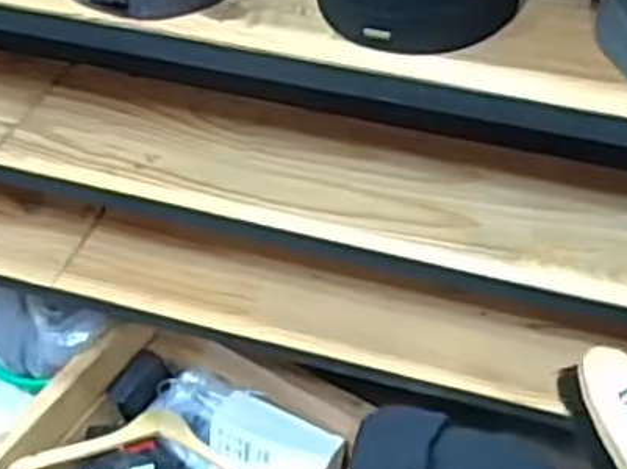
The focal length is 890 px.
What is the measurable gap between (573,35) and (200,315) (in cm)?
65.7

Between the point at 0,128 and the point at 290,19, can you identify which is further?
the point at 0,128

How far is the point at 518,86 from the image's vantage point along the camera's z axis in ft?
2.395

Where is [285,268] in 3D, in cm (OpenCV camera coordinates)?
(-3.7, 4.6, 122.2)

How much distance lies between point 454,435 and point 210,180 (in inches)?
23.80

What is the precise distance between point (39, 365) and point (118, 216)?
413mm

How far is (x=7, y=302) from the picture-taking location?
1545 mm

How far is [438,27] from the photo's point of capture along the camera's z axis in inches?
29.09

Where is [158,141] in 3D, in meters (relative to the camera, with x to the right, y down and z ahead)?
(-0.178, -0.108, 1.065)

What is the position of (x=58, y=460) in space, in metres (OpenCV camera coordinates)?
(-0.407, 0.365, 1.476)

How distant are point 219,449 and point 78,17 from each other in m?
0.901

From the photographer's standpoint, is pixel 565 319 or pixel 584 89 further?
pixel 565 319

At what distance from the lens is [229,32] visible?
794 mm

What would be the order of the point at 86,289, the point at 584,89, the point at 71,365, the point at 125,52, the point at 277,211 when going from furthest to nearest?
1. the point at 71,365
2. the point at 86,289
3. the point at 277,211
4. the point at 125,52
5. the point at 584,89

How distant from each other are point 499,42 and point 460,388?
0.537 metres

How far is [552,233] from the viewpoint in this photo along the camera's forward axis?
2.990 ft

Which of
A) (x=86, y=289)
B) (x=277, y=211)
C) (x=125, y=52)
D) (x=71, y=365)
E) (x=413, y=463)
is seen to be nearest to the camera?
(x=413, y=463)

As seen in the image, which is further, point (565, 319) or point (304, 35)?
point (565, 319)

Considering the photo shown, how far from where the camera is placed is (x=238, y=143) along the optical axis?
41.55 inches

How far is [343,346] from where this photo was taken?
119.2 cm

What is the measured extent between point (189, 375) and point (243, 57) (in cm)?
95.3

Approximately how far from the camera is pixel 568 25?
30.14 inches

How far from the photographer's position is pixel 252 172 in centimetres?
103.3
